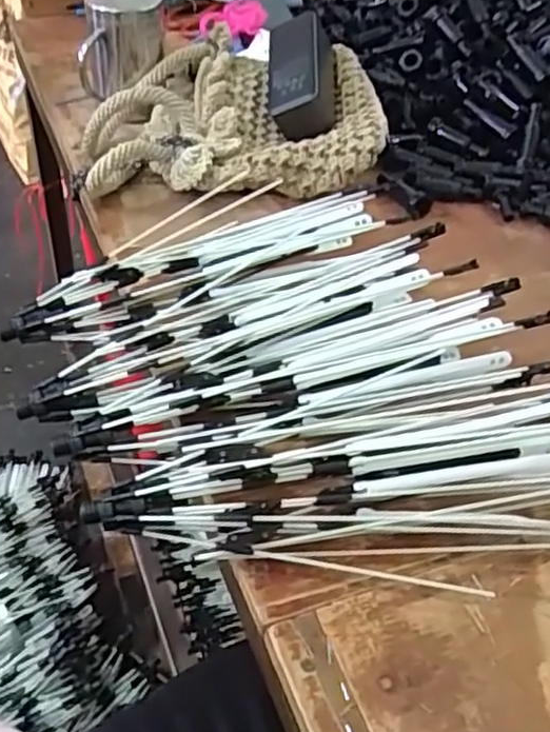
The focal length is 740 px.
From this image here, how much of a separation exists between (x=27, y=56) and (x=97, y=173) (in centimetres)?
32.1

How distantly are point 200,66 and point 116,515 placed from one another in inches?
21.19

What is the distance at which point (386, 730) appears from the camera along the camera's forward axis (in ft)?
1.205

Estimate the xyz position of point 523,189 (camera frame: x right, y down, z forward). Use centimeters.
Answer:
(23.5, -16.8, 71.2)

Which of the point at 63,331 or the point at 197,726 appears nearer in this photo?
the point at 197,726

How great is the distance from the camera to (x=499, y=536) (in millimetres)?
442

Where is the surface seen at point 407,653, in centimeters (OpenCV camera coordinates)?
(7.0, 15.4, 39.8)

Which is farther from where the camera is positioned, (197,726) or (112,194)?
(112,194)

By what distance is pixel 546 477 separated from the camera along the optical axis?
0.433 meters

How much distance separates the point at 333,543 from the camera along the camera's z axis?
1.424 ft

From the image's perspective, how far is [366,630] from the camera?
15.89 inches

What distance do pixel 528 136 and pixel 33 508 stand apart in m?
0.814

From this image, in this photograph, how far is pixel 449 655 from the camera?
39.8 centimetres

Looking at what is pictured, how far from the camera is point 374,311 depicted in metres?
0.525

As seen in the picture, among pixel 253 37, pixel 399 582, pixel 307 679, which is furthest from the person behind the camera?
pixel 253 37

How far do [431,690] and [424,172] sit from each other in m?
0.494

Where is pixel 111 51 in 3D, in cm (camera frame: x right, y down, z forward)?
(-16.7, -32.1, 74.1)

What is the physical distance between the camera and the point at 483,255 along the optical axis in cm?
65.5

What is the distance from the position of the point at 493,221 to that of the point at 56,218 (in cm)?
71.2

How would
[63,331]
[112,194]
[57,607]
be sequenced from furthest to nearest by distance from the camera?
1. [57,607]
2. [112,194]
3. [63,331]

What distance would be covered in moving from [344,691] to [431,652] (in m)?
0.053

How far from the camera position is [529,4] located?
81.7 centimetres

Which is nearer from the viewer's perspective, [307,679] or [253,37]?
[307,679]
